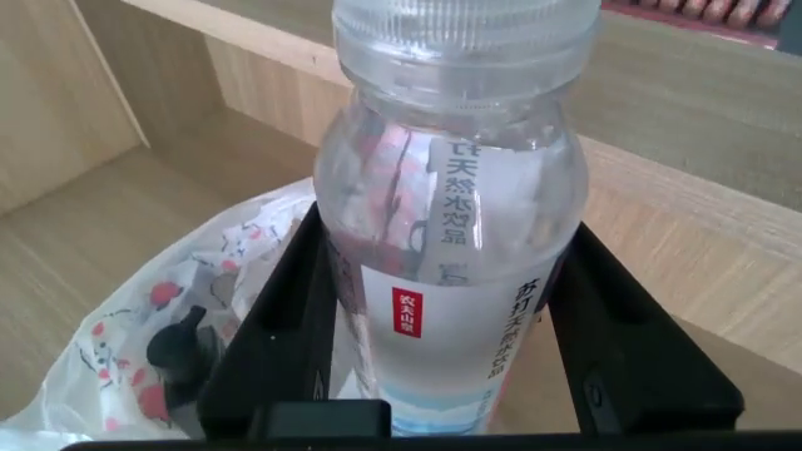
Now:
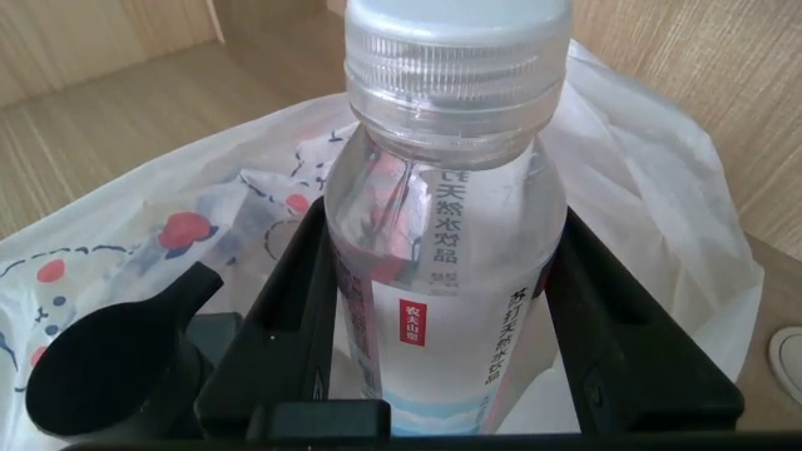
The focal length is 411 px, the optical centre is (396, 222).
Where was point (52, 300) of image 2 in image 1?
[99, 344]
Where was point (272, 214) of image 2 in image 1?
[213, 273]
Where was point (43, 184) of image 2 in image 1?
[37, 279]
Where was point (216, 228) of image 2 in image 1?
[182, 288]
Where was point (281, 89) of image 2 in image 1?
[201, 180]
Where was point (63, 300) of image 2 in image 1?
[104, 344]
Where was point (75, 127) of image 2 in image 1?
[48, 232]
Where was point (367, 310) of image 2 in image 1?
on the gripper
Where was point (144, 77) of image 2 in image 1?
[91, 183]
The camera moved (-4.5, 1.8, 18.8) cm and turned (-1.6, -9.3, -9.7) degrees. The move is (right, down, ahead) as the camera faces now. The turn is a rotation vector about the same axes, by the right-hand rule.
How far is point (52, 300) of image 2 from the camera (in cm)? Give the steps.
In image 1: (99, 344)
Lens distortion: small
Corrected for the turn = (99, 344) rotated by (1.6, 9.3, 9.7) degrees = (179, 279)
Disparity in x = 179 - 52 = 127 px
Pixels from centre = 179 - 396 = -217 px
Depth = (focal length * move right - pixels from centre * move ahead) / disparity = (411 * (-4.5) - (-217) * 18.8) / 127 = (-1849.5 - (-4079.6)) / 127 = 2230.1 / 127 = 17.6 cm
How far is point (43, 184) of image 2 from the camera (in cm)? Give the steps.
In image 1: (37, 279)
Lens distortion: small
Corrected for the turn = (37, 279) rotated by (1.6, 9.3, 9.7) degrees = (138, 213)
Disparity in x = 138 - 43 = 95 px
Pixels from centre = 138 - 396 = -258 px
Depth = (focal length * move right - pixels from centre * move ahead) / disparity = (411 * (-4.5) - (-258) * 18.8) / 95 = (-1849.5 - (-4850.4)) / 95 = 3000.9 / 95 = 31.6 cm
